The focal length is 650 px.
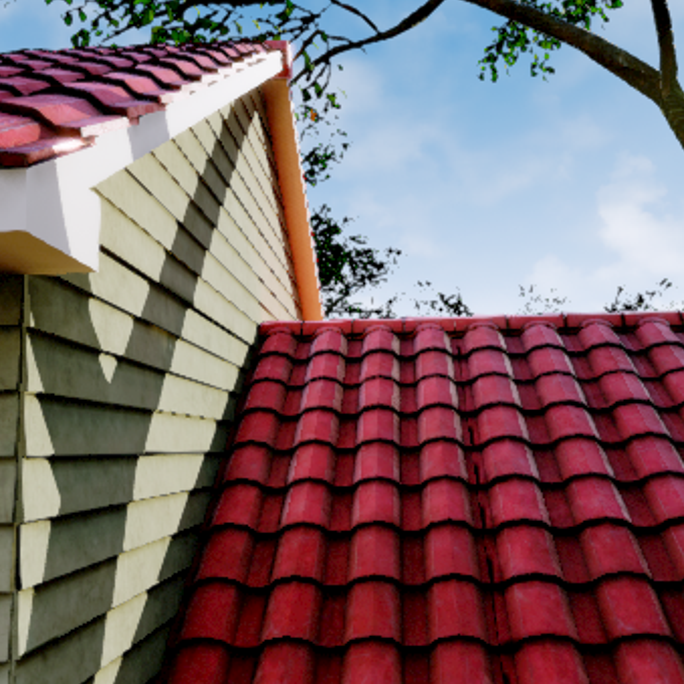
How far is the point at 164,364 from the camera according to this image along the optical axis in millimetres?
3994

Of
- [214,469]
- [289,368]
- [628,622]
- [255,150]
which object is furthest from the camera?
[255,150]

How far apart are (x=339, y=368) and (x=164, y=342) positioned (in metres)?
2.21

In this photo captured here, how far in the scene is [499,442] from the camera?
492 centimetres

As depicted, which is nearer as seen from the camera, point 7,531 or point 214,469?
point 7,531

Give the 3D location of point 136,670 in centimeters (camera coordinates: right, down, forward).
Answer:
(-108, 175, 339)

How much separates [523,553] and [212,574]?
2.01m

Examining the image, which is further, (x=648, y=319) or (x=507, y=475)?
(x=648, y=319)

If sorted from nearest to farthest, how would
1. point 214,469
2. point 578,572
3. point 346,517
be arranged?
point 578,572
point 346,517
point 214,469

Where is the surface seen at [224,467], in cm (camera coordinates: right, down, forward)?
(-90, 99, 505)

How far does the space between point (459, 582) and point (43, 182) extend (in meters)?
3.15

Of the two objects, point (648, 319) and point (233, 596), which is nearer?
point (233, 596)

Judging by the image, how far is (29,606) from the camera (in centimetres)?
250

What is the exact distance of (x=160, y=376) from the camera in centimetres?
395

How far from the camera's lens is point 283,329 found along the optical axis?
6.56 metres

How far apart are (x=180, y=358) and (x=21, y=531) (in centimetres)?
192

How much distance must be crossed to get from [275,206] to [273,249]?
57 cm

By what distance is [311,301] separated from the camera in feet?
30.6

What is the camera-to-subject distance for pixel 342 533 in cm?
442

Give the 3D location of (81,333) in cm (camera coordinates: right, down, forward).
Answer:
(-117, -3, 301)

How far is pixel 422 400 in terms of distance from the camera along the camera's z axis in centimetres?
543

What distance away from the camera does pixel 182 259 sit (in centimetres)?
438

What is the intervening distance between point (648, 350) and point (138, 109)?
484 centimetres
